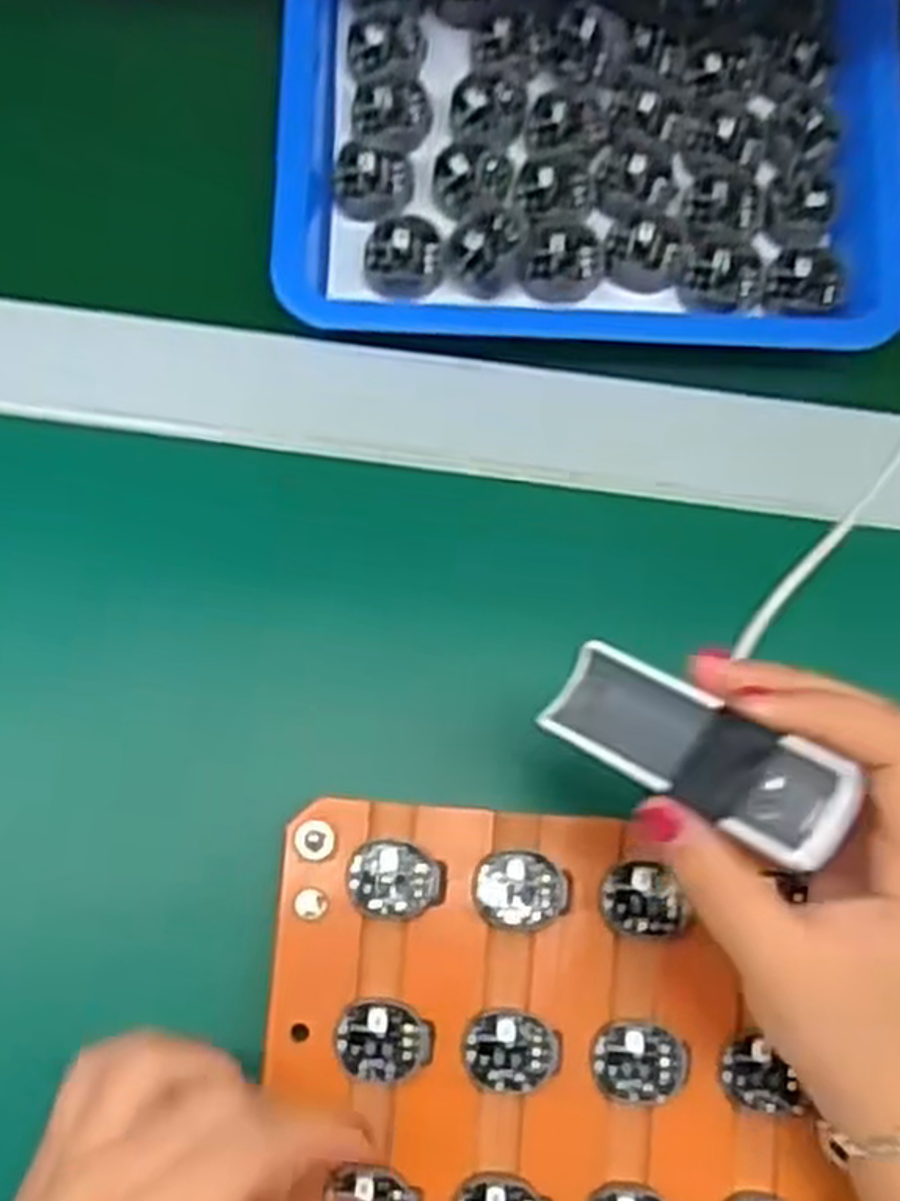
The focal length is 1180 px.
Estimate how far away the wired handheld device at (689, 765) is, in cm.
30.4
